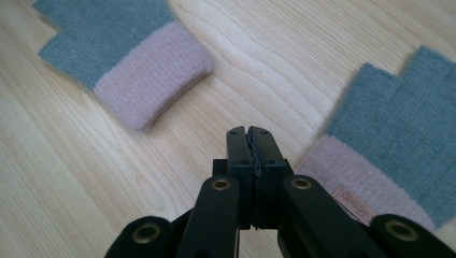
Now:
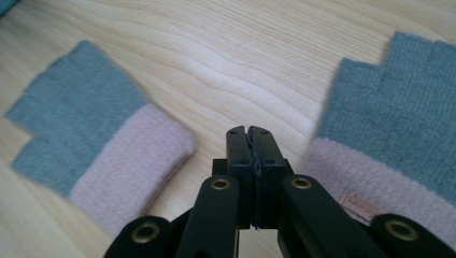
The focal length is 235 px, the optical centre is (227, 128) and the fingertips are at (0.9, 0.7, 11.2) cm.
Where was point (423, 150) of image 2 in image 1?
[416, 164]
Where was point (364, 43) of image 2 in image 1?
[388, 50]
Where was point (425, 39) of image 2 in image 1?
[447, 59]
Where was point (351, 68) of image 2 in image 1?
[371, 73]
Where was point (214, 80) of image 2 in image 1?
[237, 58]
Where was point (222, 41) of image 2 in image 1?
[251, 19]
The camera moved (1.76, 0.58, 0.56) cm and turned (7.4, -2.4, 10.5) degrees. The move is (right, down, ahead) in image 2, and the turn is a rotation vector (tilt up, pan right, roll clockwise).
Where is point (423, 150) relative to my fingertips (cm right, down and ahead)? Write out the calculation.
Same point in image 1: (416, 164)
Lens distortion: small
Without the rotation = (416, 164) rotated by (-7.4, 2.4, -10.5) degrees = (443, 159)
Parallax in x = 443 - 423 = 20 px
Pixels from centre = 443 - 227 = 216 px
Depth = (focal length · move right - pixels from centre · move ahead) / parallax = (235 · 1.76 - 216 · 0.56) / 20 = (413.6 - 120.96) / 20 = 292.64 / 20 = 14.6 cm
Right of the camera = (x - centre x) · depth / focal length = (423 - 227) · 14.6 / 235 = 12.2 cm
Down from the camera = (y - centre y) · depth / focal length = (150 - 128) · 14.6 / 235 = 1.4 cm
From the fingertips = (right, down, depth) - fingertips = (12.2, 1.4, 14.6) - (0.9, 0.7, 11.2) = (11.3, 0.7, 3.4) cm
Between the fingers? no
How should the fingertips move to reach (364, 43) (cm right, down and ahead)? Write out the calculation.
Same point in image 1: (388, 50)
Lens distortion: small
Without the rotation = (388, 50) rotated by (-7.4, 2.4, -10.5) degrees = (382, 53)
Parallax in x = 382 - 364 = 18 px
Pixels from centre = 382 - 227 = 155 px
Depth = (focal length · move right - pixels from centre · move ahead) / parallax = (235 · 1.76 - 155 · 0.56) / 18 = (413.6 - 86.8) / 18 = 326.8 / 18 = 18.2 cm
Right of the camera = (x - centre x) · depth / focal length = (364 - 227) · 18.2 / 235 = 10.6 cm
Down from the camera = (y - centre y) · depth / focal length = (43 - 128) · 18.2 / 235 = -6.6 cm
From the fingertips = (right, down, depth) - fingertips = (10.6, -6.6, 18.2) - (0.9, 0.7, 11.2) = (9.7, -7.3, 7.0) cm
Between the fingers? no
